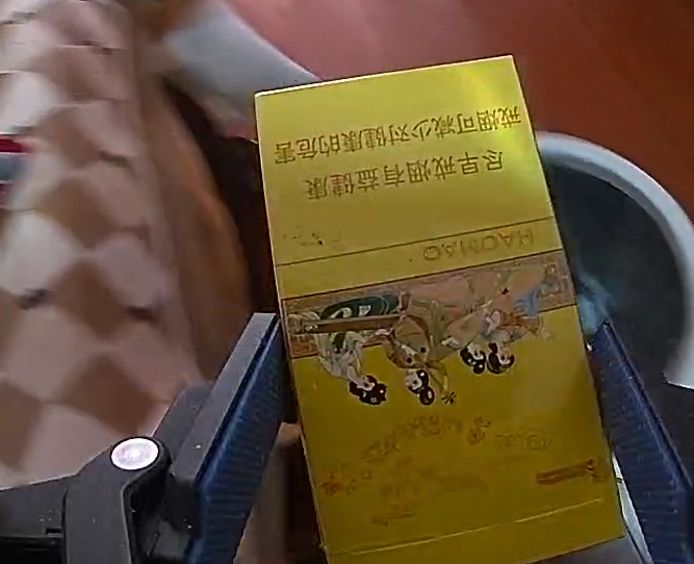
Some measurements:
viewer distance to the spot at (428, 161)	4.7 inches
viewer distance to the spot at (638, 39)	27.4 inches
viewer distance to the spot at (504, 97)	4.7 inches
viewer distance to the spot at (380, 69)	32.4 inches
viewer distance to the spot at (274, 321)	4.7 inches
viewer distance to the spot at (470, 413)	4.4 inches
